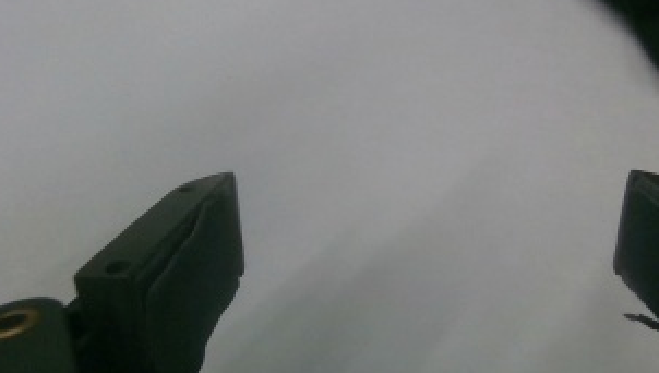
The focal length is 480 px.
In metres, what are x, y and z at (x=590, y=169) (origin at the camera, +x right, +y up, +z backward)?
(0.090, 0.006, -0.154)

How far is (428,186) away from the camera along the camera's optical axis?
150 mm

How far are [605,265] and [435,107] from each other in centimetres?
7.6

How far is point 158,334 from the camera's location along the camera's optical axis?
0.223ft

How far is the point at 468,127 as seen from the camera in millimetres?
162

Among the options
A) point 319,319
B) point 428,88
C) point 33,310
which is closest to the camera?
point 33,310

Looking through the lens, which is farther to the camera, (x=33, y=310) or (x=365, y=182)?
(x=365, y=182)

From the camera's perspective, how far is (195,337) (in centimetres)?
7.8

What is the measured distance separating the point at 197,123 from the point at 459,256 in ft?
0.311

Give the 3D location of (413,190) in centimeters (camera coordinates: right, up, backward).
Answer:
(2.7, -0.1, -14.9)

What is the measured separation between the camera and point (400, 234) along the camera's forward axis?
0.142 m

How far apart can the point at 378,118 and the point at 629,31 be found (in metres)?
0.124

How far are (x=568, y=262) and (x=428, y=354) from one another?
5.2 cm

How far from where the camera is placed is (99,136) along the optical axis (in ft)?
0.521

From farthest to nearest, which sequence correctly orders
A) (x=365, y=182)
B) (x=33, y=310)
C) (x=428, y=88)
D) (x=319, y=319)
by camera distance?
(x=428, y=88) → (x=365, y=182) → (x=319, y=319) → (x=33, y=310)

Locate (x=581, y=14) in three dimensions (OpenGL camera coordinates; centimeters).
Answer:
(11.1, 7.6, -19.5)

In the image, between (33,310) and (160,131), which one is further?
(160,131)

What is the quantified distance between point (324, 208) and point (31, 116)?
10.0 cm

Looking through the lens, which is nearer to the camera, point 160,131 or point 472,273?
point 472,273

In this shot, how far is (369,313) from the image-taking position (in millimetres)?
130

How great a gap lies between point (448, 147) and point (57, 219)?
0.395 ft

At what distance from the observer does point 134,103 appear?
166 millimetres

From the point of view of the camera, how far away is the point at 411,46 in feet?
0.597
